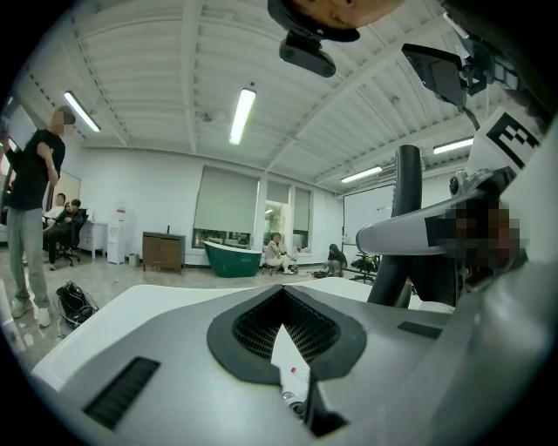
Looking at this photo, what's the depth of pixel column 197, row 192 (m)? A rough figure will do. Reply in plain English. Pixel column 197, row 192 sits about 2.8 m away.
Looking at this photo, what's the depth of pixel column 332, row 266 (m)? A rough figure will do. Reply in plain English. Pixel column 332, row 266 sits about 2.9 m away.
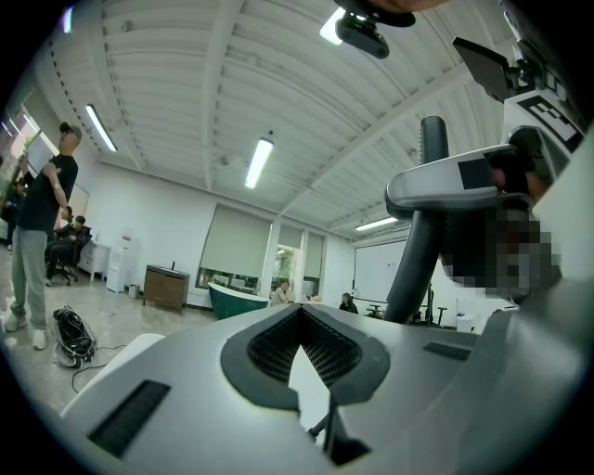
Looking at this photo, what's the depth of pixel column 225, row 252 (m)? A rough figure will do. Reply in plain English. Pixel column 225, row 252 sits about 3.0 m away.
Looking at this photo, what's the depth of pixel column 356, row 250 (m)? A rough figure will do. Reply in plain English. Pixel column 356, row 250 sits about 2.3 m away.
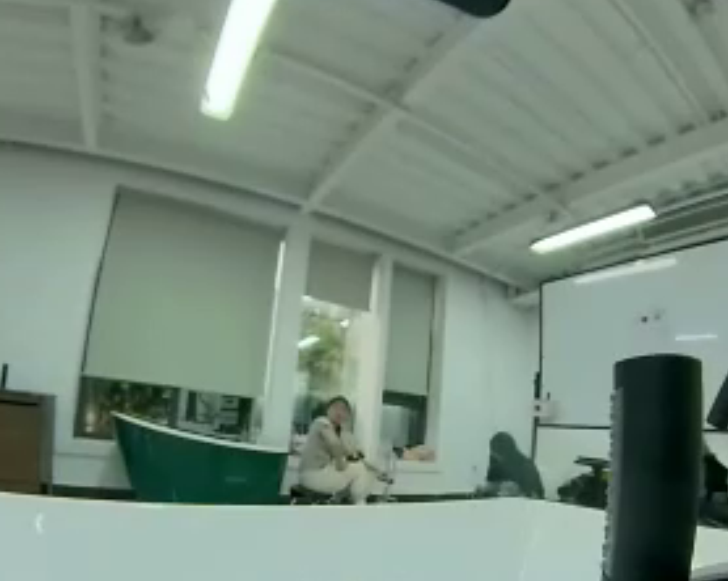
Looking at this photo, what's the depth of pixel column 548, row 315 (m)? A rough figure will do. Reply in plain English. Pixel column 548, row 315 sits about 2.2 m away.
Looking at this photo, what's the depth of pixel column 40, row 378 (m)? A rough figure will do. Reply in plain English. Pixel column 40, row 378 sits about 2.3 m away.
